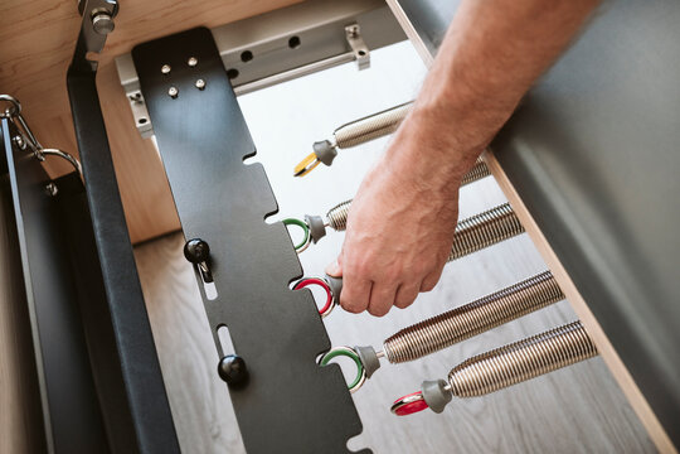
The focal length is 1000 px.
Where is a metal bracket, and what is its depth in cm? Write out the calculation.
Position in the image: (358, 46)
Edges: (350, 25), (365, 68)
Apparent span = sqrt((365 - 350)^2 + (68 - 25)^2) = 46 px
Real span ≈ 5.4 cm
Depth = focal length * real span / apparent span = 1000 * 5.4 / 46 = 117.4 cm
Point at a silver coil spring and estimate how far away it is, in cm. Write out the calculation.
Position in the image: (472, 318)
Edges: (385, 353), (557, 284)
Apparent span = sqrt((557 - 385)^2 + (353 - 284)^2) = 185 px
Real span ≈ 19.0 cm
Depth = focal length * real span / apparent span = 1000 * 19.0 / 185 = 102.7 cm
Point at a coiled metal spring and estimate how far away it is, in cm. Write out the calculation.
Position in the image: (465, 228)
Edges: (326, 218), (523, 231)
Apparent span = sqrt((523 - 326)^2 + (231 - 218)^2) = 197 px
Real span ≈ 20.6 cm
Depth = focal length * real span / apparent span = 1000 * 20.6 / 197 = 104.6 cm
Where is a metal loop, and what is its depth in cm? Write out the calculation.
Position in the image: (354, 358)
Edges: (331, 348), (364, 382)
Apparent span = sqrt((364 - 331)^2 + (382 - 348)^2) = 47 px
Real span ≈ 4.6 cm
Depth = focal length * real span / apparent span = 1000 * 4.6 / 47 = 97.9 cm
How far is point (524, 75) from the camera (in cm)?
82.5
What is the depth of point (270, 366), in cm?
93.1
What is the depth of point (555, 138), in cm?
84.3
